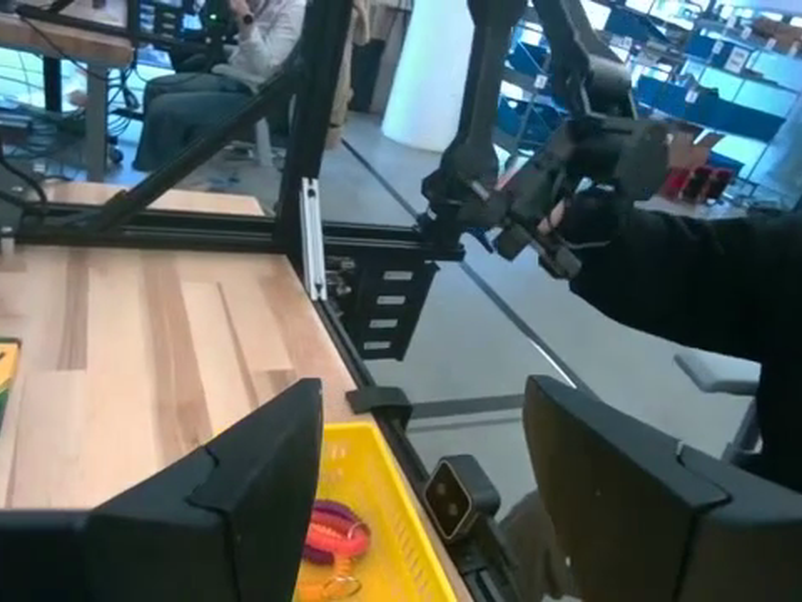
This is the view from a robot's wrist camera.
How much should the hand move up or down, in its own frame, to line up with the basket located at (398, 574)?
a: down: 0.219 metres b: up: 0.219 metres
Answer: a
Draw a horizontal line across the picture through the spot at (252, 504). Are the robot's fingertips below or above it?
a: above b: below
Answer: a
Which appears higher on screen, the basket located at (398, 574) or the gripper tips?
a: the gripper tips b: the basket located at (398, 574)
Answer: a
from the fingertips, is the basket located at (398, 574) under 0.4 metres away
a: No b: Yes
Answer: b
